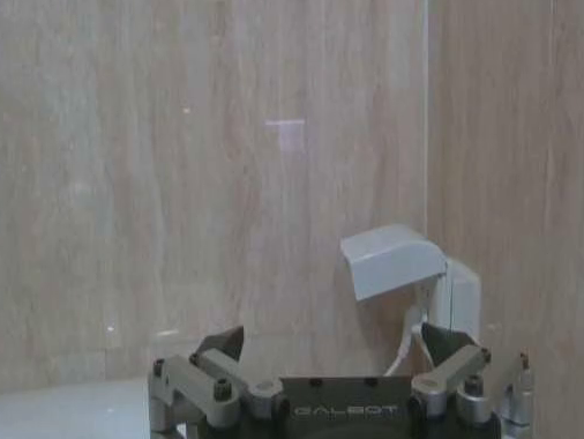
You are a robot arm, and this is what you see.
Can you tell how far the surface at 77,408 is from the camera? 15.7 inches
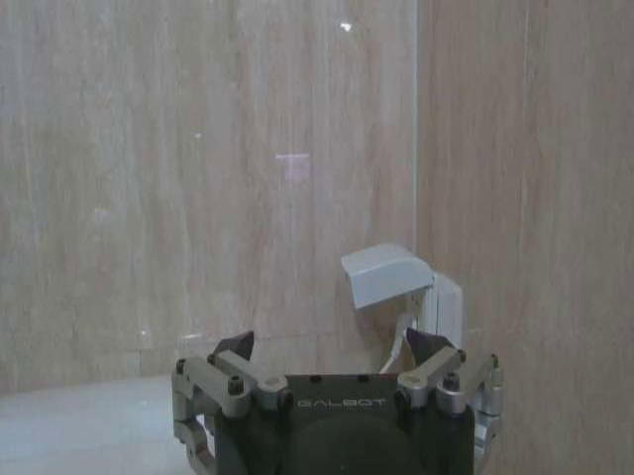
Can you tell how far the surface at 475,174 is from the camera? 17.2 inches
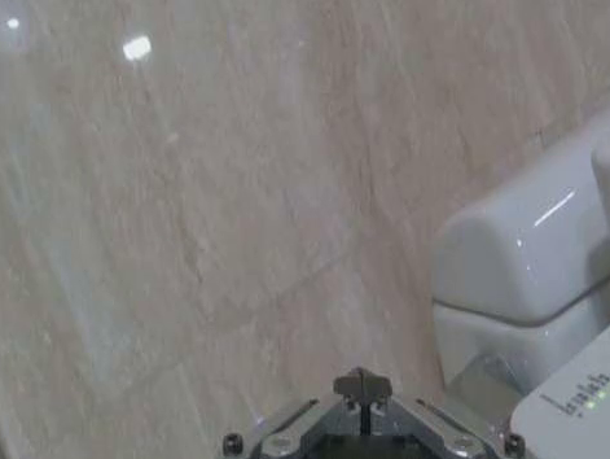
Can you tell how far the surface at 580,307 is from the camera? 11.3 inches
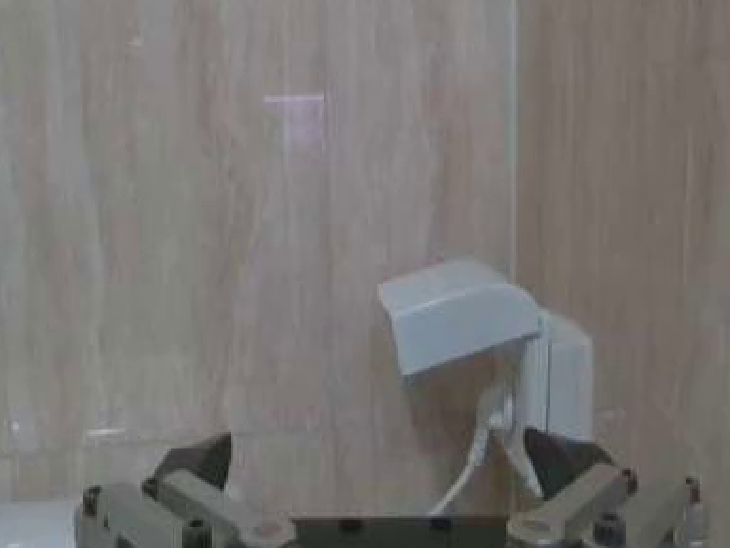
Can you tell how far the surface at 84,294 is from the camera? 19.9 inches
